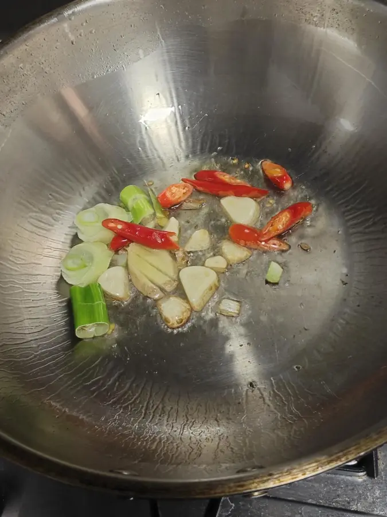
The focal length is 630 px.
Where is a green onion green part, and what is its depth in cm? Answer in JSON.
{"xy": [89, 311], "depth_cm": 31.1}
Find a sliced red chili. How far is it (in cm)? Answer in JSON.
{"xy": [226, 189], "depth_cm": 34.8}
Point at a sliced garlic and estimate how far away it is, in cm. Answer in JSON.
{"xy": [199, 285], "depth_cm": 31.8}
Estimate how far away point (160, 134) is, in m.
0.375
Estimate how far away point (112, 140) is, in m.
0.367
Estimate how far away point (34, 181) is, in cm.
34.0
